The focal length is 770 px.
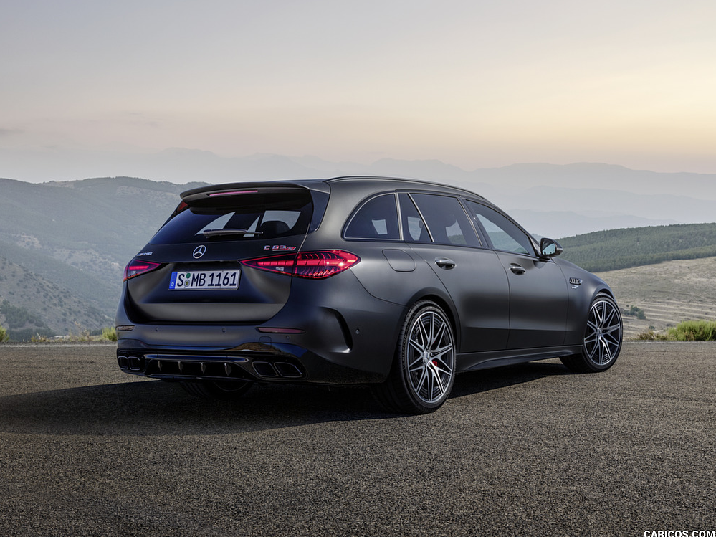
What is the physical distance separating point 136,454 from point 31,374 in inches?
166

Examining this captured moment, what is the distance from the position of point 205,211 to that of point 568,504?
3502 millimetres

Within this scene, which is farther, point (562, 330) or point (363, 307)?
point (562, 330)

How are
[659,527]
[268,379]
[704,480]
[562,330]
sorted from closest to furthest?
[659,527] < [704,480] < [268,379] < [562,330]

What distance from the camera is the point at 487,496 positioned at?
11.5 ft

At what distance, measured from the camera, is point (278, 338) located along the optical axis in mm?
4942

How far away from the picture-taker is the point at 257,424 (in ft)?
17.3

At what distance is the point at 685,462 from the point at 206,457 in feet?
8.52

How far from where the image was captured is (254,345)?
4.98 meters

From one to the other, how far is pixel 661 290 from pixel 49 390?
204 ft

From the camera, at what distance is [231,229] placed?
546cm

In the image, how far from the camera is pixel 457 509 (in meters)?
3.33

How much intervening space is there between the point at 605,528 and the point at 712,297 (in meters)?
60.9

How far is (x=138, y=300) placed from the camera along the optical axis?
220 inches

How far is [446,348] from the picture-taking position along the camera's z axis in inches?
230

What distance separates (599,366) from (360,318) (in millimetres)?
3859

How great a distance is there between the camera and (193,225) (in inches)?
225

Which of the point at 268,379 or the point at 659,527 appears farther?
the point at 268,379

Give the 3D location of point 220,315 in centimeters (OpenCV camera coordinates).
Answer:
(-91, 31, 513)

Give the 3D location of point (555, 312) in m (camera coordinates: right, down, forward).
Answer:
(1.86, 0.41, 7.32)

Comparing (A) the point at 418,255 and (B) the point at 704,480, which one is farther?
(A) the point at 418,255

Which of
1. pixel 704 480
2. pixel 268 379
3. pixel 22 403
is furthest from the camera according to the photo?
pixel 22 403

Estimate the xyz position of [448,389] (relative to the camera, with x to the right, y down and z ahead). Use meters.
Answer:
(0.67, 0.90, 5.77)
